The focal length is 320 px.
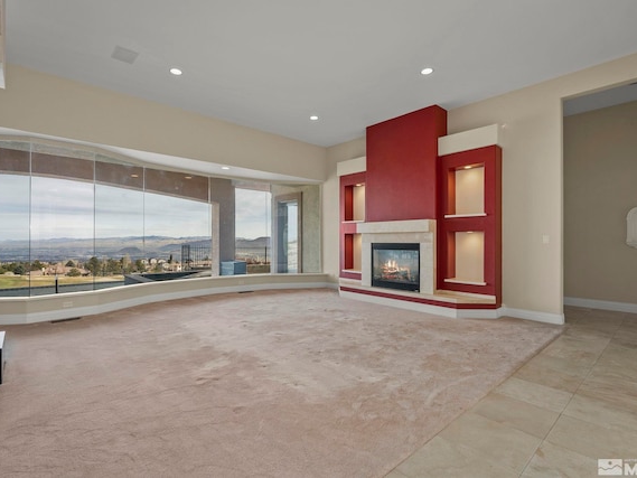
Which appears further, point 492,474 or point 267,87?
point 267,87

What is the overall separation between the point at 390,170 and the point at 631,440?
534 cm

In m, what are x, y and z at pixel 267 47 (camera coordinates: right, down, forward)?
(-0.68, -2.51, 4.14)

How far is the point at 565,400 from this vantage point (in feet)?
8.67

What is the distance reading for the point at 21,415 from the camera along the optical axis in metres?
2.25

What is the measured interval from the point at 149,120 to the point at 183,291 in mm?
3559

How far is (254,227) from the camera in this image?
8577 millimetres

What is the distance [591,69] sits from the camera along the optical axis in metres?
4.80

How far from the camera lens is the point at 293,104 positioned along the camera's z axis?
235 inches

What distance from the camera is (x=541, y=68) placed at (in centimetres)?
480

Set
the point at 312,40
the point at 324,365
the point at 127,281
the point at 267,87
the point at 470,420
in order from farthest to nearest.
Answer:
the point at 127,281, the point at 267,87, the point at 312,40, the point at 324,365, the point at 470,420

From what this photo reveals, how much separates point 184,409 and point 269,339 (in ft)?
5.71

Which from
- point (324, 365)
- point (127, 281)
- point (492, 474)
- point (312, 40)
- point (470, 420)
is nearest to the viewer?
point (492, 474)

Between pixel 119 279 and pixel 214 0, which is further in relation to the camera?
pixel 119 279

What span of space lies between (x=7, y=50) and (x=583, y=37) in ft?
24.5

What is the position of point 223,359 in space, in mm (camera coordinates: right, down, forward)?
(-1027, 1300, 3382)

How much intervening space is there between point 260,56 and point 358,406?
14.4 feet

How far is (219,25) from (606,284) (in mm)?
7690

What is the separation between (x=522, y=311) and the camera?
541 cm

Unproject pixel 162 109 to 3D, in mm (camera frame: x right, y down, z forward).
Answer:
(-2932, -2440, 5874)

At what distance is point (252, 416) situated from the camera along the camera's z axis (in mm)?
2295

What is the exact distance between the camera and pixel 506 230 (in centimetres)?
562

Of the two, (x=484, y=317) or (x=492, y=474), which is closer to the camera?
(x=492, y=474)
